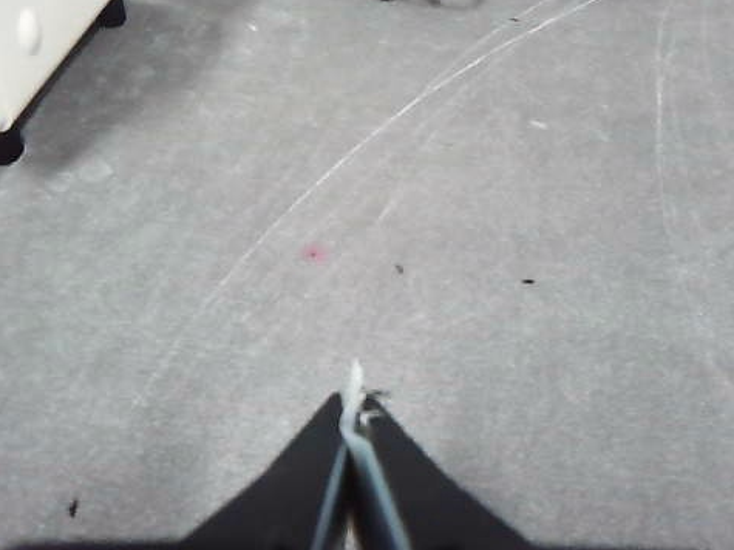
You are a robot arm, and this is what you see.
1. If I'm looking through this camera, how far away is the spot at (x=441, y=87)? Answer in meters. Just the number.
0.386
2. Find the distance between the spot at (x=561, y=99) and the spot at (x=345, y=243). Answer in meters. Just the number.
0.168
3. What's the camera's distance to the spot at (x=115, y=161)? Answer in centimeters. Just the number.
32.2
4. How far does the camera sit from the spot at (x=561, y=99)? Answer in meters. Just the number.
0.383
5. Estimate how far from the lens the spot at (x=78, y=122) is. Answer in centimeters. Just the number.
34.2
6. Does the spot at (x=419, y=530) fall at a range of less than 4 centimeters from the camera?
no
